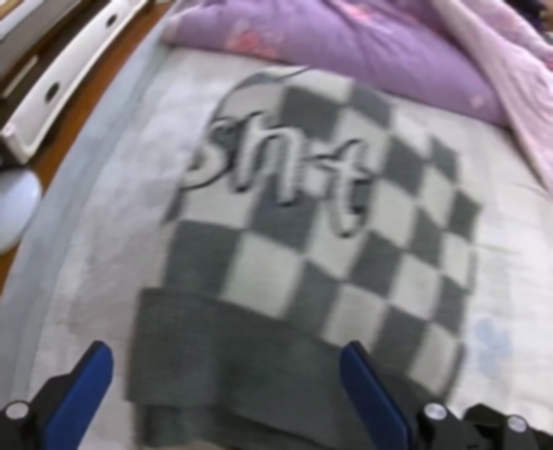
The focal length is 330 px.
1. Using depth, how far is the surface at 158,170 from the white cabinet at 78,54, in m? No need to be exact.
1.21 m
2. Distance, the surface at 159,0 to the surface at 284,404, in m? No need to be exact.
2.41 m
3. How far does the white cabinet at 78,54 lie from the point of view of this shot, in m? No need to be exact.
1.13 m
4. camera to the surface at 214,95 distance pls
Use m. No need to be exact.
0.55 m
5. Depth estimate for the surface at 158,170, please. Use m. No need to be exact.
0.46 m
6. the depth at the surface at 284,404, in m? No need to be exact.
0.20 m
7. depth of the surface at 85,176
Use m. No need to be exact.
0.44 m
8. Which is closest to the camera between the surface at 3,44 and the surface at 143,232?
the surface at 143,232
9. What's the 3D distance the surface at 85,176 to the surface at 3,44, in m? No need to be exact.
1.24 m
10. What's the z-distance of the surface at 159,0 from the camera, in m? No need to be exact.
1.73 m
